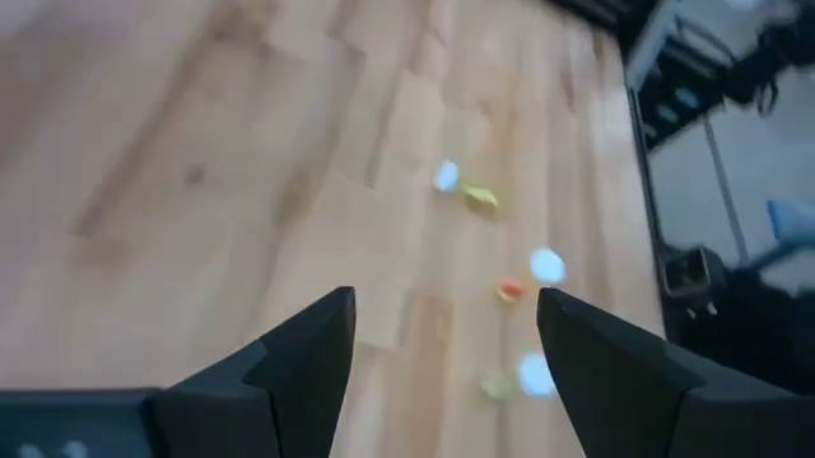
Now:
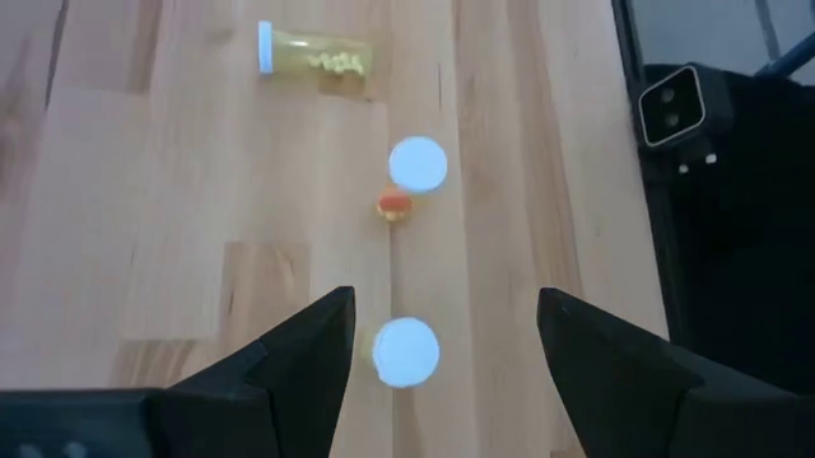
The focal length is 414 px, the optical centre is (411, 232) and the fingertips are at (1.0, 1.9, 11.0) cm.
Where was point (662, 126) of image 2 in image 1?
[680, 282]
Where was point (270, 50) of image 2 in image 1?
[450, 179]
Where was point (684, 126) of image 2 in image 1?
[695, 286]
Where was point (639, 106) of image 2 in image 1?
[663, 267]
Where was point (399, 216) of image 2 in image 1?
[511, 299]
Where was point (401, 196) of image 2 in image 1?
[517, 286]
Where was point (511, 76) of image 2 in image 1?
[580, 226]
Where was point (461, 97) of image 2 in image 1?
[549, 231]
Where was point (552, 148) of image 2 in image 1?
[604, 279]
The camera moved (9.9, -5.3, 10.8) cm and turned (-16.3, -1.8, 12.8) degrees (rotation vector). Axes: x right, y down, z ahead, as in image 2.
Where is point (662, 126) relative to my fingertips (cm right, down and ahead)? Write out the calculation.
Same point in image 1: (680, 282)
Lens distortion: small
Without the rotation = (680, 282) rotated by (16.3, 1.8, -12.8) degrees = (698, 98)
Parallax in x = 698 - 662 = 36 px
Pixels from centre = 698 - 411 = 287 px
Depth = (focal length * move right - pixels from centre * move ahead) / parallax = (414 * 9.9 - 287 * 10.8) / 36 = (4098.6 - 3099.6) / 36 = 999 / 36 = 27.8 cm
Right of the camera: about 17.1 cm
Down from the camera: about -7.2 cm
Offset = (right, down, depth) - fingertips = (17.1, -7.2, 27.8) - (1.0, 1.9, 11.0) = (16.1, -9.1, 16.8) cm
Between the fingers? no
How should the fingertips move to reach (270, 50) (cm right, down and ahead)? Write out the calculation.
Same point in image 1: (450, 179)
Lens distortion: small
Without the rotation = (450, 179) rotated by (16.3, 1.8, -12.8) degrees = (439, 42)
Parallax in x = 439 - 270 = 169 px
Pixels from centre = 439 - 411 = 28 px
Depth = (focal length * move right - pixels from centre * move ahead) / parallax = (414 * 9.9 - 28 * 10.8) / 169 = (4098.6 - 302.4) / 169 = 3796.2 / 169 = 22.5 cm
Right of the camera = (x - centre x) * depth / focal length = (270 - 411) * 22.5 / 414 = -7.7 cm
Down from the camera = (y - centre y) * depth / focal length = (50 - 232) * 22.5 / 414 = -9.9 cm
Offset = (right, down, depth) - fingertips = (-7.7, -9.9, 22.5) - (1.0, 1.9, 11.0) = (-8.7, -11.8, 11.5) cm
Between the fingers? no
